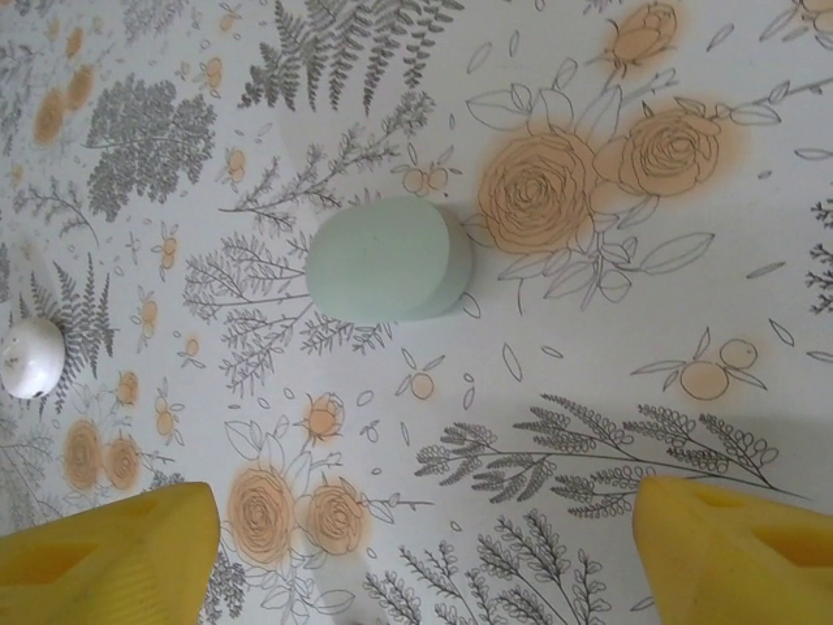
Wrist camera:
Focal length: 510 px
To put the white oval case seen at <29, 358> where the mint oval case seen at <388, 258> is, should it go right or left in the photo?
right
Would getting the white oval case seen at <29, 358> to the mint oval case seen at <388, 258> involve moving it closer to the camera or farther from the camera?
closer
Should the gripper move up or down in the image if it needs to get away from the mint oval case seen at <388, 258>?
down
In screen terms, is the white oval case seen at <29, 358> up or down from the mint oval case seen at <388, 258>?
down
